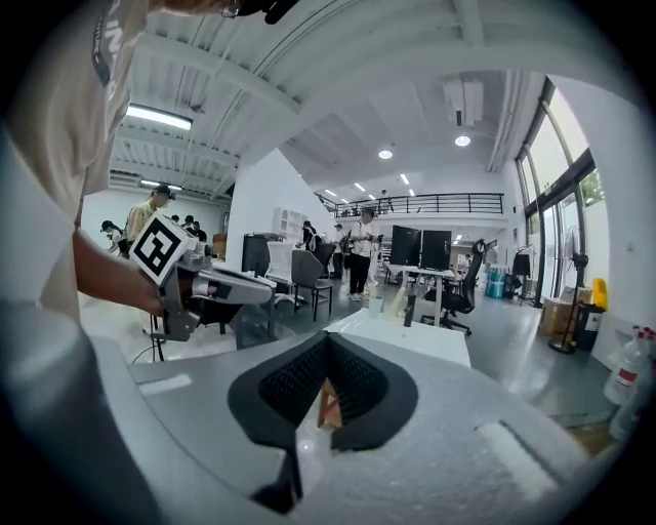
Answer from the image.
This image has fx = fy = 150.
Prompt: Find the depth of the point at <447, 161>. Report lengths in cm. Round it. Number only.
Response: 420

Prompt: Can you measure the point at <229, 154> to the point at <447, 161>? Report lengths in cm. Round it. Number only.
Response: 665

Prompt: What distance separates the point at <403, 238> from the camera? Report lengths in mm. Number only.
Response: 1660

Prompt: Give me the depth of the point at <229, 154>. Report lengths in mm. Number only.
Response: 2384

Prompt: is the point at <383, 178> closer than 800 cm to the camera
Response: Yes

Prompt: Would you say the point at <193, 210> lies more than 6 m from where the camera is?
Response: No

